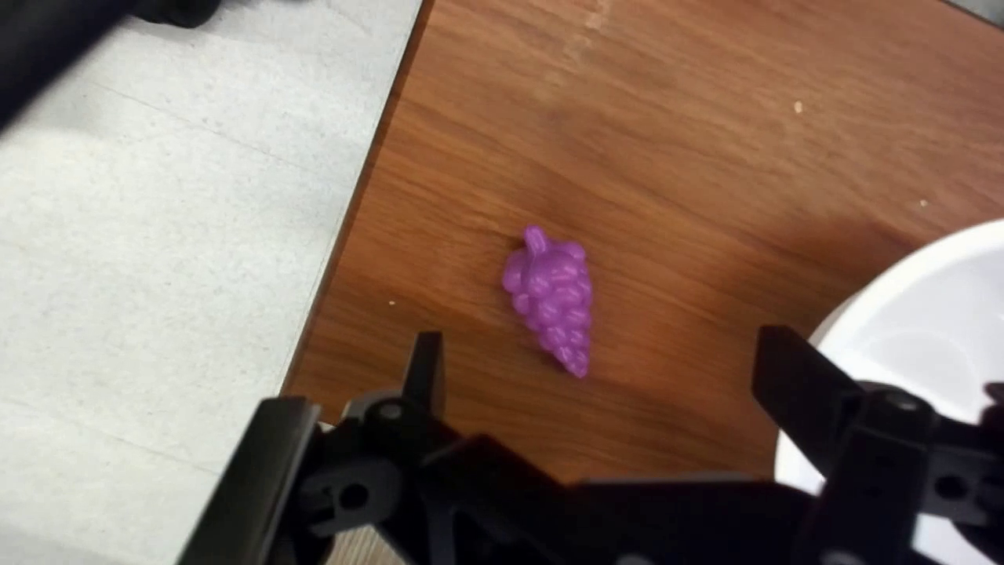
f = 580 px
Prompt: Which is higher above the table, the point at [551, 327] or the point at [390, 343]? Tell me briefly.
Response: The point at [551, 327] is higher.

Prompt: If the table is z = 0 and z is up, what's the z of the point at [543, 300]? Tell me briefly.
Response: It's 1.5 in up.

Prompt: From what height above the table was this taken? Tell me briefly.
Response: The camera is at 11.7 in.

